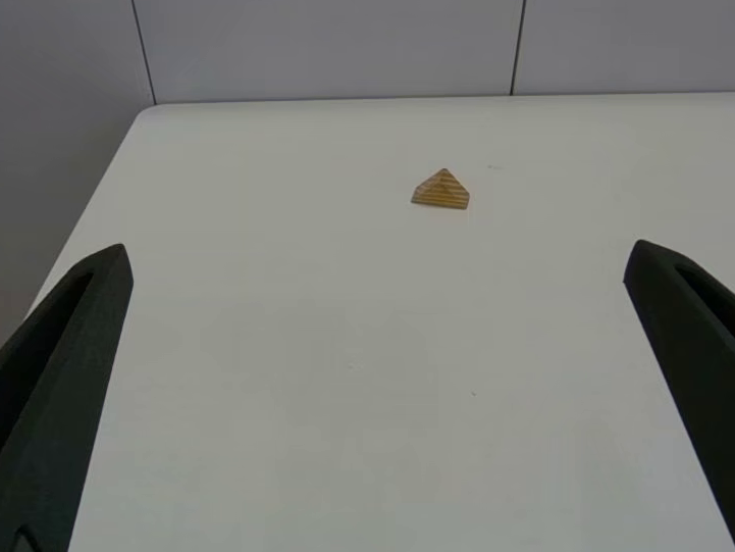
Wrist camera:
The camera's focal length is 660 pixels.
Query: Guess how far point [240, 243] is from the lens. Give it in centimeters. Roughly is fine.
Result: 53 centimeters
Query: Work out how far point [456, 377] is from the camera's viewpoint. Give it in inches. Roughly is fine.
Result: 17 inches
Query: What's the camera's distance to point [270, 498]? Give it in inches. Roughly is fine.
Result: 14 inches
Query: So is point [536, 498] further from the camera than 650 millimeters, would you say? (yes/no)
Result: no
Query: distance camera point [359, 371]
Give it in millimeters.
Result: 426 millimeters
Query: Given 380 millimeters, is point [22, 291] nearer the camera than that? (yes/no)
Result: no
